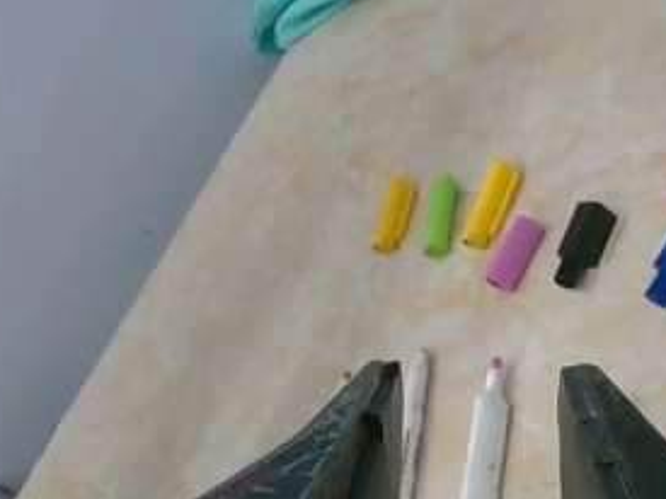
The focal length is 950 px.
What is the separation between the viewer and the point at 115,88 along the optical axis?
0.745 meters

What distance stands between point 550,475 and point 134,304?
0.433 metres

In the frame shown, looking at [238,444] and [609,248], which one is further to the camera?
[238,444]

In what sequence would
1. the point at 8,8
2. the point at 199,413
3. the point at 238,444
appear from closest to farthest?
the point at 238,444, the point at 199,413, the point at 8,8

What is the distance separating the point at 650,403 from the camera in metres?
0.291

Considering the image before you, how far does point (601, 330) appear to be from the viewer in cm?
32.5

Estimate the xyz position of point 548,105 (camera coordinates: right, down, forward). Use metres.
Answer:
(0.098, -0.066, 0.427)

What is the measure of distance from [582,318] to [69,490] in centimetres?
38.1

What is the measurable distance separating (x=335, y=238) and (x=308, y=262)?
0.83 inches

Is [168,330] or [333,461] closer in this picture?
[333,461]

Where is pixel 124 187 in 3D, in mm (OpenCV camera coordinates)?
(-153, -46, 754)

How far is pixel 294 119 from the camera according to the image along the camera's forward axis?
0.646 m

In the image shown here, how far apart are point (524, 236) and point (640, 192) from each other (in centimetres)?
5.2

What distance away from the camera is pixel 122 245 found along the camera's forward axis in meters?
0.755

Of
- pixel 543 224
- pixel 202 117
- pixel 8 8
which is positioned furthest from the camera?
pixel 202 117

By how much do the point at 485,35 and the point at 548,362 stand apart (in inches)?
9.17

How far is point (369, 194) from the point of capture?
1.680 ft

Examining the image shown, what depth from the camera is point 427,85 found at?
0.526 m

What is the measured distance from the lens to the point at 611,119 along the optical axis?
385 millimetres

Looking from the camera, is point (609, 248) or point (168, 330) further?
point (168, 330)

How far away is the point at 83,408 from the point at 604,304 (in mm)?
421

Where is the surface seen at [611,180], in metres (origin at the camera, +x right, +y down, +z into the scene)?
(0.110, -0.028, 0.365)

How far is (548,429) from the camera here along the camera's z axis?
1.049ft
